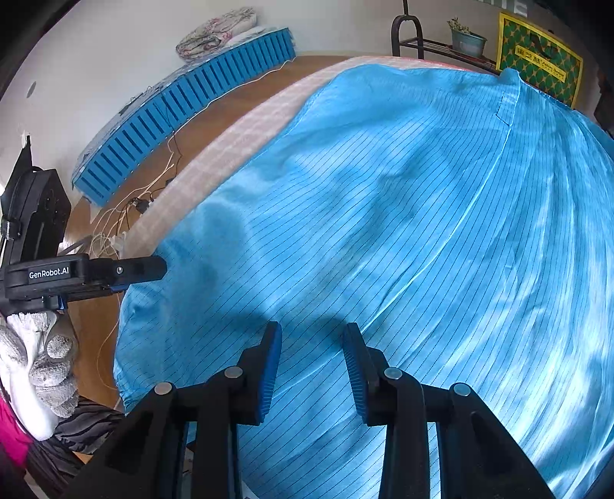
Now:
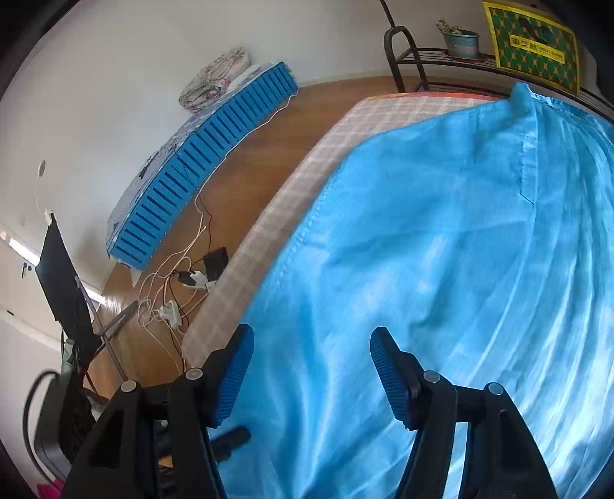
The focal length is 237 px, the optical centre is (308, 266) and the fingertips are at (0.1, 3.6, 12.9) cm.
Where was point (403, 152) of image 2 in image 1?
[389, 78]
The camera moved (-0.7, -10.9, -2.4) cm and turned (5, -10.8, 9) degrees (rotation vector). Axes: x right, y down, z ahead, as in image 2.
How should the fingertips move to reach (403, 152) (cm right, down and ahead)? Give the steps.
Same point in image 1: (389, 78)
Lens distortion: too large to triangulate
Depth by eye ≈ 25.6 cm
Right of the camera ≈ 11.9 cm
Down from the camera ≈ -14.3 cm
Offset = (right, down, depth) - fingertips = (11.9, -14.3, 25.6) - (0.1, 3.6, 12.9) = (11.8, -17.9, 12.7) cm
Would the fingertips close on that exact spot? no
